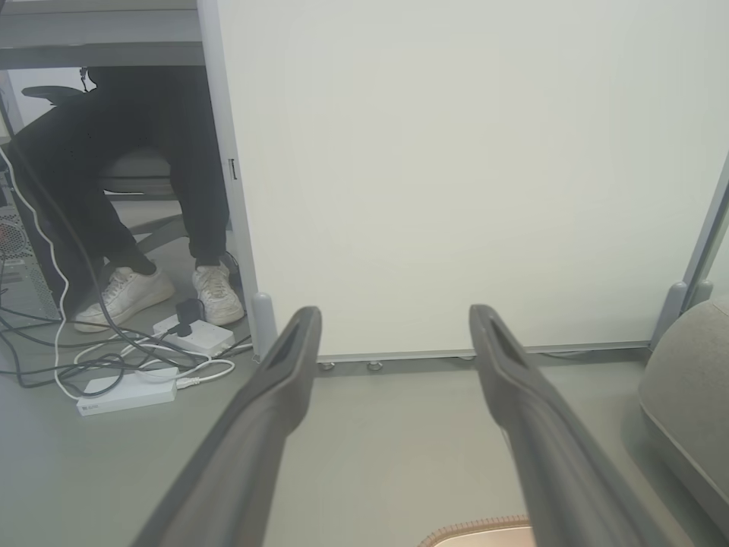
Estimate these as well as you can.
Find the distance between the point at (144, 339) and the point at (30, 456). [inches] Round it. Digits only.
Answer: 14
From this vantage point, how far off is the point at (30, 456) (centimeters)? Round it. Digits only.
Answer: 74
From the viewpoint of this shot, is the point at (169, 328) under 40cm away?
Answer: no
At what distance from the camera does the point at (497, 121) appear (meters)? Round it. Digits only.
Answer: 0.66
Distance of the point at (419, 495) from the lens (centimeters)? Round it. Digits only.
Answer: 62
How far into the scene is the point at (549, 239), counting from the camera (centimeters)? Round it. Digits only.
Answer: 76
